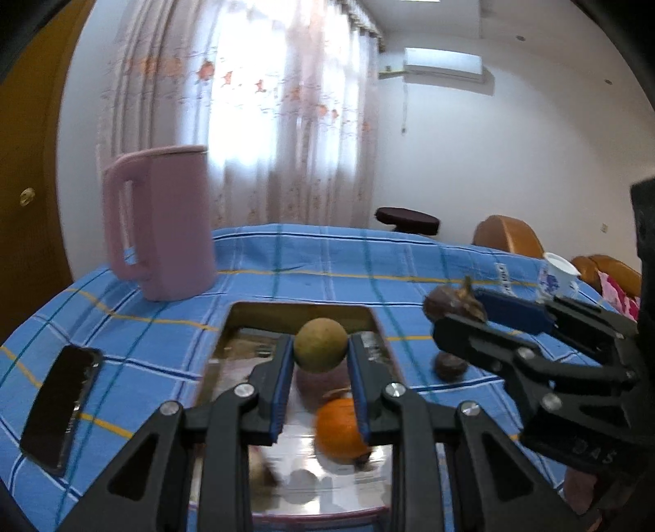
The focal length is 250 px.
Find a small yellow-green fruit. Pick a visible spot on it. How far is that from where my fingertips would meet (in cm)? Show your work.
Where the fingertips would meet: pixel (319, 345), depth: about 13.1 cm
Small yellow-green fruit: pixel (321, 340), depth: about 10.8 cm
Forward = object depth - fingertip depth = 10.8 - 13.1 = -2.3 cm
Right of the fingertips: about 0.1 cm
Down from the fingertips: about -0.8 cm
Distance = sqrt(forward^2 + right^2 + down^2) = sqrt((-2.3)^2 + 0.1^2 + (-0.8)^2) = 2.4 cm
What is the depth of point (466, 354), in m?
0.09
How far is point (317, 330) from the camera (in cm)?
11.1
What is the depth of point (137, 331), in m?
0.24
